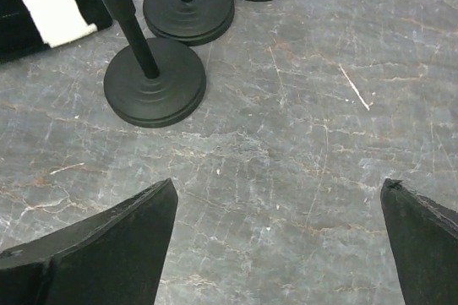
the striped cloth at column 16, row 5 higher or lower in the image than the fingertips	higher
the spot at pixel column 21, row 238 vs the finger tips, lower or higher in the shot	lower
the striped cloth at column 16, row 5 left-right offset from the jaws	left: 30 cm
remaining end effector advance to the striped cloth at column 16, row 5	30 cm
